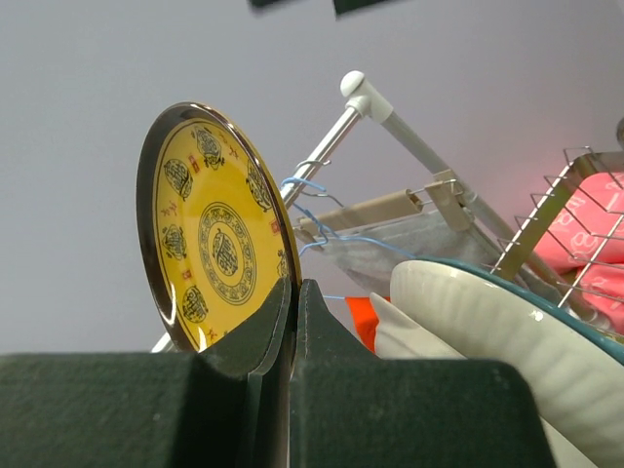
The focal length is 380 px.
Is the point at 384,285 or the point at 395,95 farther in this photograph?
the point at 395,95

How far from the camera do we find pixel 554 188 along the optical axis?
38.9cm

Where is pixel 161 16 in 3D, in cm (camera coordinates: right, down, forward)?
(-21.2, -30.7, 52.1)

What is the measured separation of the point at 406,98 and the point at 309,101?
0.173 meters

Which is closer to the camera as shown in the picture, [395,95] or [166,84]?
[166,84]

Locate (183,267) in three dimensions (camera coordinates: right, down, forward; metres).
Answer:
(-0.080, 0.018, 0.233)

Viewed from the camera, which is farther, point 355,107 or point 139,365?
point 355,107

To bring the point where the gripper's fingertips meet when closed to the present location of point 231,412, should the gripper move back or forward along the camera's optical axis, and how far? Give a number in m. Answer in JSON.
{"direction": "back", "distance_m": 0.100}

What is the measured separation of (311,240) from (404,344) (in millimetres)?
331

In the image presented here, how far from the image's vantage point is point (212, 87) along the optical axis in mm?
565

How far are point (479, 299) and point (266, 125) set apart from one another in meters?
0.492

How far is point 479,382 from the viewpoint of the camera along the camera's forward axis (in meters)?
0.032

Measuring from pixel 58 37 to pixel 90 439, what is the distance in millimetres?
627

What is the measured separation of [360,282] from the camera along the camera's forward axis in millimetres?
571

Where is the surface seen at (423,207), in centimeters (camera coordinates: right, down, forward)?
(10.9, -3.2, 38.4)

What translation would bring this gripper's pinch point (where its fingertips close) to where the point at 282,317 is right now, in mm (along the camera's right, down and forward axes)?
(-2, 2, -47)

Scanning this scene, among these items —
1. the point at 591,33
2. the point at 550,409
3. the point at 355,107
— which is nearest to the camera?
the point at 550,409

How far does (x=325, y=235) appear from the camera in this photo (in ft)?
1.531

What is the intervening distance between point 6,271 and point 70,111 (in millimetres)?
250

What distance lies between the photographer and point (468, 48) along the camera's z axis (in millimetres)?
661

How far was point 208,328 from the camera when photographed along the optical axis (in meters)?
0.225

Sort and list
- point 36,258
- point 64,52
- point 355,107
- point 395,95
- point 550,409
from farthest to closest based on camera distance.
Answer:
point 395,95 → point 36,258 → point 64,52 → point 355,107 → point 550,409

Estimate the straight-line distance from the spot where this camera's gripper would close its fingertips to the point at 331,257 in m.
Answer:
0.409

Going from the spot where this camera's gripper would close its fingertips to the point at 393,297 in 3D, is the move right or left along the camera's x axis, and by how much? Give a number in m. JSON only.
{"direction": "right", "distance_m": 0.056}

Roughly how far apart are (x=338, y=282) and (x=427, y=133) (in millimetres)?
313

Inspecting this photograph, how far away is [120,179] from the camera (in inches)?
22.09

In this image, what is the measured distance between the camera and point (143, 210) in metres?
0.234
